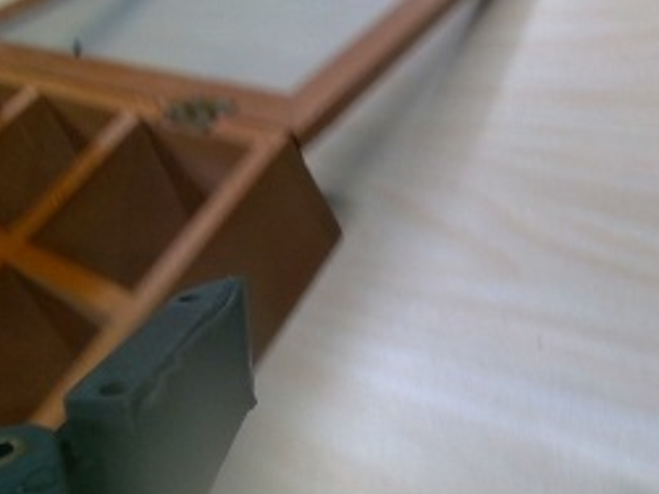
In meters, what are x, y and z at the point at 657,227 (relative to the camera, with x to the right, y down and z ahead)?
(0.107, -0.007, 0.174)

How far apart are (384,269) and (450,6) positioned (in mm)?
116

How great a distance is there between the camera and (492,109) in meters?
0.23

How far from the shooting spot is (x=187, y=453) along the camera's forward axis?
0.08 m

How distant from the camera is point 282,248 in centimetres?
19.3

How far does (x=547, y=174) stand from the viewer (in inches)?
7.93

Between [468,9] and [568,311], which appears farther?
[468,9]

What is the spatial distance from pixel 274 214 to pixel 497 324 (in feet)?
0.26

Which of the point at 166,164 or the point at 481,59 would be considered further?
the point at 481,59

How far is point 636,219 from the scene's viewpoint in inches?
7.01

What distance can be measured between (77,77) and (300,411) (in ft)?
0.53

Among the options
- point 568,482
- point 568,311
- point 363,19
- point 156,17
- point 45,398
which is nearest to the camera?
point 568,482

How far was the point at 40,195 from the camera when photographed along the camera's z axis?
0.26 metres

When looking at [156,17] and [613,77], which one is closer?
[613,77]

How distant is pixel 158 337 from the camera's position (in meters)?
0.08

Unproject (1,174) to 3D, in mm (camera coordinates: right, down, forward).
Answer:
(-126, -28, 244)

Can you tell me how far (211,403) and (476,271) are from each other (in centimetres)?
12.4

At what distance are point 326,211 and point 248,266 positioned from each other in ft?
0.13

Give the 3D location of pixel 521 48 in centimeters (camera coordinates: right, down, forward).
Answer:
(8.5, -8.8, 24.6)

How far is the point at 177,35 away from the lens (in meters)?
0.35

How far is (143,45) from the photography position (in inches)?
14.19

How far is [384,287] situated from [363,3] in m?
0.18

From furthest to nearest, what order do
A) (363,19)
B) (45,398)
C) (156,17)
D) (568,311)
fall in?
(156,17) → (363,19) → (45,398) → (568,311)
